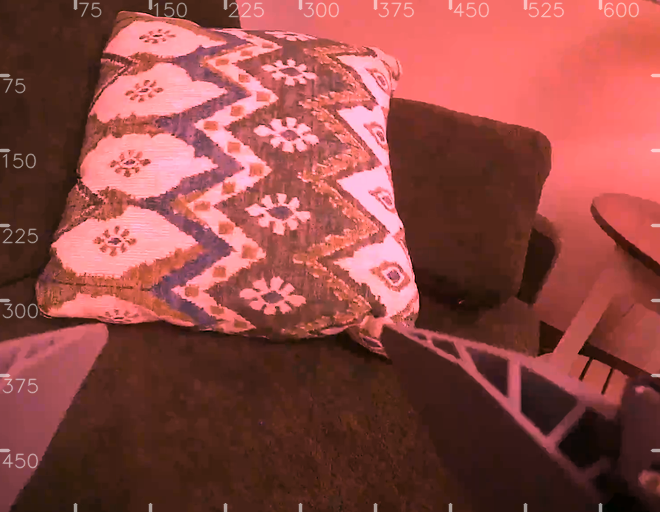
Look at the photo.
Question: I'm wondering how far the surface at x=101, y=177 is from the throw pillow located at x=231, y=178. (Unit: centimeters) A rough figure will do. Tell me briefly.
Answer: Straight line: 13 cm.

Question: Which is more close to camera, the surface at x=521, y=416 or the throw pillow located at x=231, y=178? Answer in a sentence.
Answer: The closer one is the surface at x=521, y=416.

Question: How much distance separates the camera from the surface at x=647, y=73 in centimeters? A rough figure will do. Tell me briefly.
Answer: Depth: 125 cm.

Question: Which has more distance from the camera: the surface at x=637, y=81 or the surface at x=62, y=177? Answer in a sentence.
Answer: That would be the surface at x=637, y=81.

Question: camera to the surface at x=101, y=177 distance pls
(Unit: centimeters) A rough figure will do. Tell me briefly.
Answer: Depth: 39 cm.

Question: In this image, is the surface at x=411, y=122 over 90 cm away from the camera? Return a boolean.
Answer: false

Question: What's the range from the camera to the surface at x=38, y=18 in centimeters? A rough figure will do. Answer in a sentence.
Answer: It's 42 cm away.

